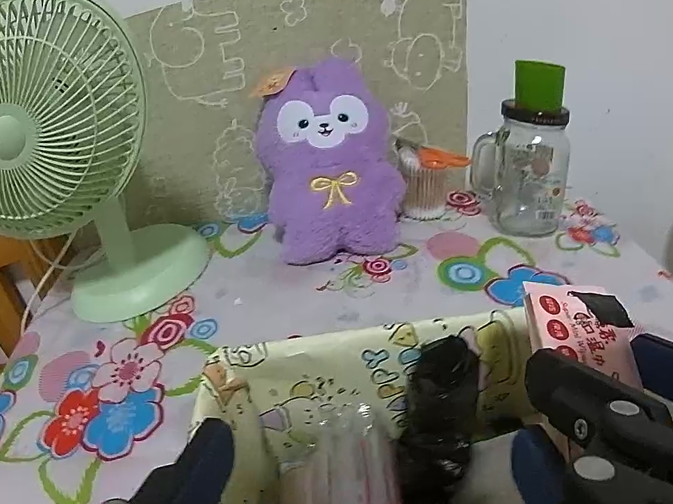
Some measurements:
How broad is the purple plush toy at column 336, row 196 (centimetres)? 12 cm
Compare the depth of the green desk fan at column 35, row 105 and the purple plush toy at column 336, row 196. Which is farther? The purple plush toy
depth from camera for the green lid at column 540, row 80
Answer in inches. 14 in
